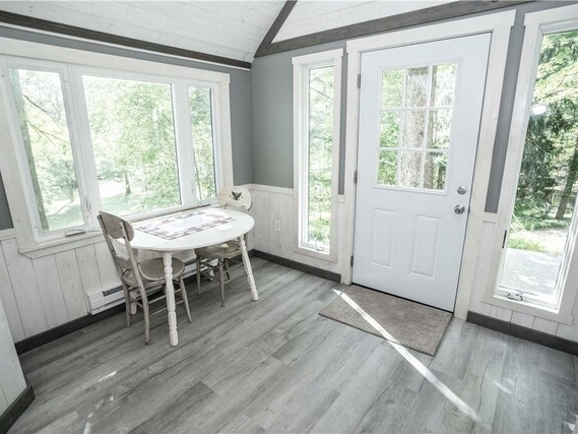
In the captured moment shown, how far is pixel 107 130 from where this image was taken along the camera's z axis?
2.39m

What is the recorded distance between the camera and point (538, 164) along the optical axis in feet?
6.76

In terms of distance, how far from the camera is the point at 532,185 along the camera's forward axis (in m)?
2.10

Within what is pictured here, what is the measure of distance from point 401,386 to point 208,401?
111 centimetres

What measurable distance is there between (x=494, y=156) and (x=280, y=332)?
1943 millimetres

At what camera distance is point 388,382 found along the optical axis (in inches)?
73.1

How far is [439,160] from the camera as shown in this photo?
236 cm

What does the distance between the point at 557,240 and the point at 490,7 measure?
62.0 inches

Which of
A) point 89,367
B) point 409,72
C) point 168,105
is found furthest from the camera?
point 168,105

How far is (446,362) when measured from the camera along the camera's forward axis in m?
2.01

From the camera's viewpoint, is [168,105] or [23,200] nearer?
[23,200]

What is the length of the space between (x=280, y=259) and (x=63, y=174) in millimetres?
2140

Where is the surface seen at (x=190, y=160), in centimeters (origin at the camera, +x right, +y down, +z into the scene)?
(-95, -55, 300)

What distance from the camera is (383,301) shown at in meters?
2.72

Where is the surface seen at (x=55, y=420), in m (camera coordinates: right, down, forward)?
(-1.22, 1.06, 1.62)

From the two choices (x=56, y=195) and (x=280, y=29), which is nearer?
(x=56, y=195)

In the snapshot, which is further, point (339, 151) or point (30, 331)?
point (339, 151)

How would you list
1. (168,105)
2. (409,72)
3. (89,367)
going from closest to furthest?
(89,367) → (409,72) → (168,105)

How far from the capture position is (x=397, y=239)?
2671 mm

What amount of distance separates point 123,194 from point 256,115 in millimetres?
1599

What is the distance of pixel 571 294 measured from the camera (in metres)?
2.01

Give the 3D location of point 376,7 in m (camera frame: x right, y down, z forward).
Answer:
(0.67, -1.60, 2.38)

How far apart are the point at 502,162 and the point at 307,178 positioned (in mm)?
1654
